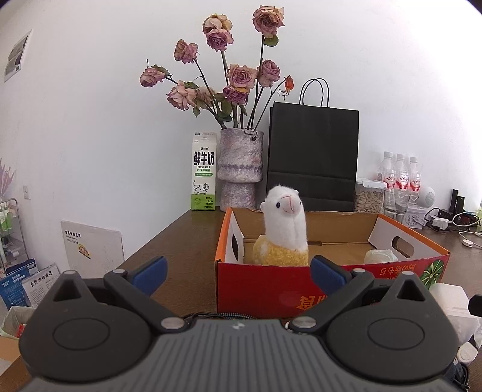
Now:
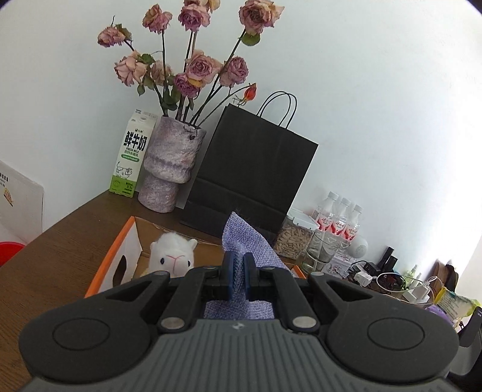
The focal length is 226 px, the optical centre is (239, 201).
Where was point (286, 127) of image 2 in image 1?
[327, 105]
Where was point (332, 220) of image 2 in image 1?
[395, 176]
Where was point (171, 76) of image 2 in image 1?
[216, 94]
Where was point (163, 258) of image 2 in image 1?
[278, 202]
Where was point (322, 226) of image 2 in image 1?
[389, 185]
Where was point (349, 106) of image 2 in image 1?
[369, 72]
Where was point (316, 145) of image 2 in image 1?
[357, 111]
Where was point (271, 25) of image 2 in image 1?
[282, 24]
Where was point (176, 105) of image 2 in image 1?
[231, 116]
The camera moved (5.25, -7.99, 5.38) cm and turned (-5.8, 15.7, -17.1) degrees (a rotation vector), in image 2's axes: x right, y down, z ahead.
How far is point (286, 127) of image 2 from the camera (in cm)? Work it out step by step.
Match in image 1: (327, 105)
Lens distortion: too large to triangulate
Depth by eye ≈ 63.0 cm
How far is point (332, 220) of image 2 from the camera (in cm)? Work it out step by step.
Match in image 1: (395, 176)
Lens distortion: too large to triangulate
Depth by eye ≈ 68.6 cm
